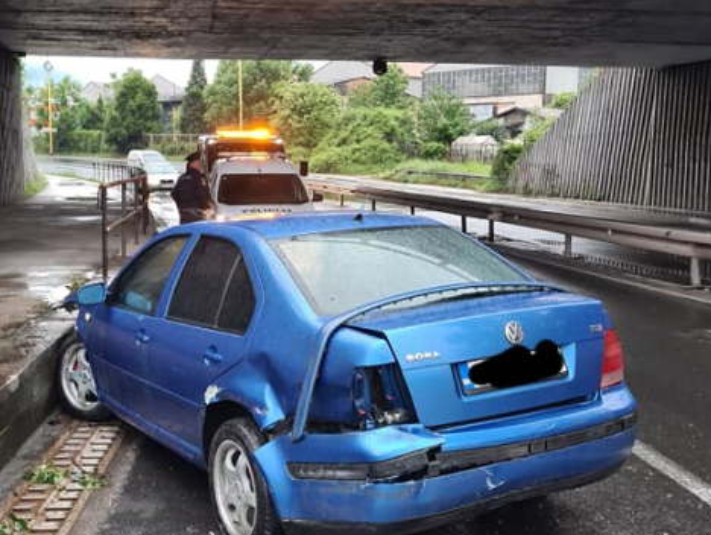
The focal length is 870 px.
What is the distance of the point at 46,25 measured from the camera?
19.8 m

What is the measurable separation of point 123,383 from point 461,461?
2374 millimetres

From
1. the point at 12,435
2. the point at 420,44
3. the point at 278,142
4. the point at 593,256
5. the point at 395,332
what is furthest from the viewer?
the point at 420,44

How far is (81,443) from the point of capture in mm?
5391

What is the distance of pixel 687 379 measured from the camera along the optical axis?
6919 mm

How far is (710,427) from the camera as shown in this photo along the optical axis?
18.5 ft

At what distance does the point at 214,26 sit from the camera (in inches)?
790

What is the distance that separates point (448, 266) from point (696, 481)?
180cm

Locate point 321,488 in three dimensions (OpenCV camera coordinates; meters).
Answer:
(-0.13, 0.87, 3.41)

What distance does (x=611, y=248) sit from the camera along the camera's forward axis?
17.9m

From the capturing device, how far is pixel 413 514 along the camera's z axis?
3.32m

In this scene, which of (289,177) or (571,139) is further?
(571,139)

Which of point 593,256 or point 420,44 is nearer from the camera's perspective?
point 593,256

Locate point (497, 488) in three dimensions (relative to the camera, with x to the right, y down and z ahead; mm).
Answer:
(560, 874, 3482)

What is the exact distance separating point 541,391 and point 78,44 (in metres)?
22.7

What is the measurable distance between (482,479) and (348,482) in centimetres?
53

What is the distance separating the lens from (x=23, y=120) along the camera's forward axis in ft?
96.7

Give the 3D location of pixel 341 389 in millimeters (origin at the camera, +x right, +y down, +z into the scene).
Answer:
(-57, 474, 3374)

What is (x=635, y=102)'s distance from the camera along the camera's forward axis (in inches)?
1187

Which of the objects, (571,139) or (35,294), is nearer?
(35,294)

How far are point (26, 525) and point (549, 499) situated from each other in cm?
258

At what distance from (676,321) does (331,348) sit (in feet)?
22.5

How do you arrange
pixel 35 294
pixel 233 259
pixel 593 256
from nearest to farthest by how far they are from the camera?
1. pixel 233 259
2. pixel 35 294
3. pixel 593 256
